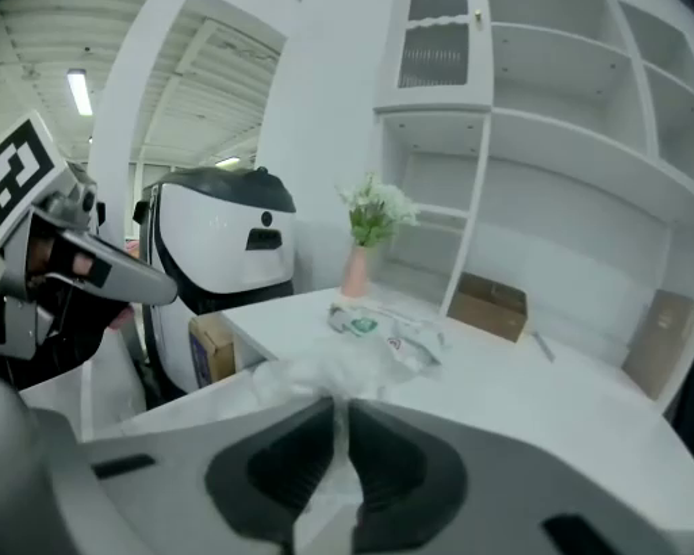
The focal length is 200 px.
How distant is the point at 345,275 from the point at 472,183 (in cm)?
49.2

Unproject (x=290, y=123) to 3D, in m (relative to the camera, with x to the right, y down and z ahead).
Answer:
(-0.310, -0.850, 0.988)

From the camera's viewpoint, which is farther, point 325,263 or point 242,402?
point 325,263

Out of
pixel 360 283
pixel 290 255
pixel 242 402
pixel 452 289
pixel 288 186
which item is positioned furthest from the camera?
pixel 288 186

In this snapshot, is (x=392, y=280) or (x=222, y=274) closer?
(x=222, y=274)

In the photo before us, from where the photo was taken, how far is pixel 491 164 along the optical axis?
53.1 centimetres

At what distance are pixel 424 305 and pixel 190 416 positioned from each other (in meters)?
0.557

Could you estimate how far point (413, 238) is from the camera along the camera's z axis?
0.713 metres

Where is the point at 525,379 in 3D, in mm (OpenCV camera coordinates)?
(294, 159, 243)

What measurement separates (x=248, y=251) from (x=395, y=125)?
57.9 cm

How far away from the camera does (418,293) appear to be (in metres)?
0.623

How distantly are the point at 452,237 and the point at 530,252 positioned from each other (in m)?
0.252

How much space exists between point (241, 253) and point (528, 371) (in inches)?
30.90

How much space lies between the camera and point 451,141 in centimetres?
50.1

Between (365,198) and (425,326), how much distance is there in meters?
0.275

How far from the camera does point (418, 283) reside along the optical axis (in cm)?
70.4

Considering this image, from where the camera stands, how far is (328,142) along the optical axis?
863 mm

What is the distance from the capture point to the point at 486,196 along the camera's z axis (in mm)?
559

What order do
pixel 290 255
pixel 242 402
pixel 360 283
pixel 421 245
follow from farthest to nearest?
pixel 290 255 > pixel 421 245 > pixel 360 283 > pixel 242 402

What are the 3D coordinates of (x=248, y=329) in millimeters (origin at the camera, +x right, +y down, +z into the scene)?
(-146, 74, 279)

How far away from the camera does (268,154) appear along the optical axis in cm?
110.9

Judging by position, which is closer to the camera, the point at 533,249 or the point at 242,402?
the point at 242,402

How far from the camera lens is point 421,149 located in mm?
608
